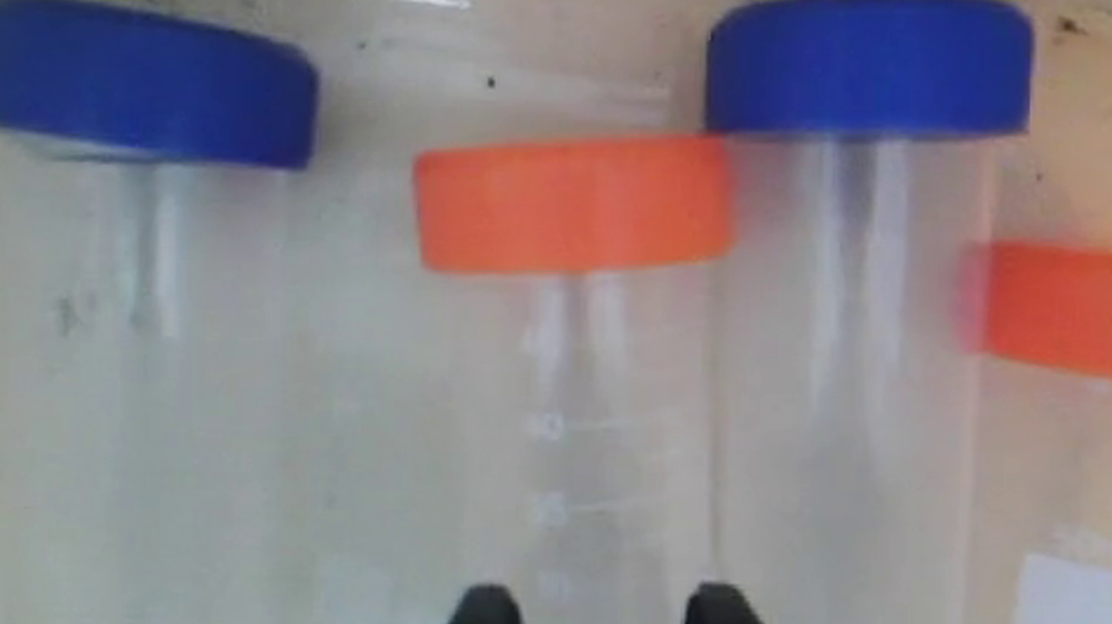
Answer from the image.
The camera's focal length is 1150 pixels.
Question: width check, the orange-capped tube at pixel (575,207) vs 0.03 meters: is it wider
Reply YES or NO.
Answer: NO

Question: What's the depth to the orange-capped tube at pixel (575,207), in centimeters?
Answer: ~11.6 centimeters

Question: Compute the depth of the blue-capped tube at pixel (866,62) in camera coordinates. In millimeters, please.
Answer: ~111 millimeters

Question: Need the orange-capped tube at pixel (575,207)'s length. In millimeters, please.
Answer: ~35 millimeters

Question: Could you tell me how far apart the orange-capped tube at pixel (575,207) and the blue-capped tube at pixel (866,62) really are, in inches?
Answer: ~1.2 inches

